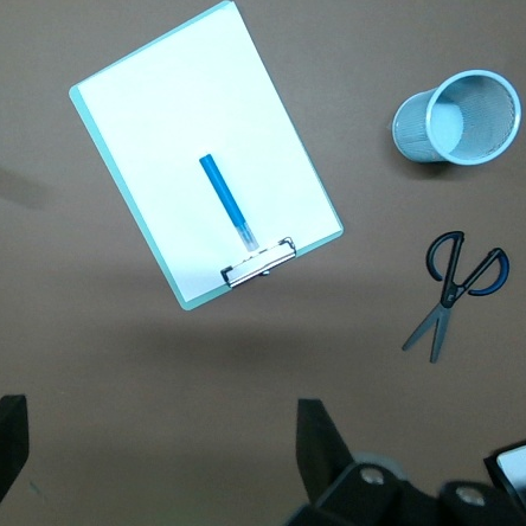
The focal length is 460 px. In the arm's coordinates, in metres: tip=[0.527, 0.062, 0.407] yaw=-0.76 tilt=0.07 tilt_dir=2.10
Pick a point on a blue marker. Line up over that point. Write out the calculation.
Blue marker: pixel (211, 170)
Going straight down, the gripper lands at: (209, 260)
Gap right in the picture ≈ 0.005 m
Gap up in the picture ≈ 0.110 m
Picture right, in the arm's axes = (cos(yaw), sin(yaw)) = (cos(-0.76), sin(-0.76)) = (0.725, -0.689)
Picture up, in the arm's axes = (-sin(yaw), cos(yaw)) = (0.689, 0.725)
Move = gap right * picture right + gap up * picture up = 0.005 * (0.725, -0.689) + 0.110 * (0.689, 0.725) = (0.079, 0.076) m
New position = tip + move = (0.527, 0.062) + (0.079, 0.076) = (0.606, 0.138) m
Length of the move = sqrt(0.079^2 + 0.076^2) = 0.110 m
Lined up before the move (within 0.02 m)? 0.110 >= 0.02, so no
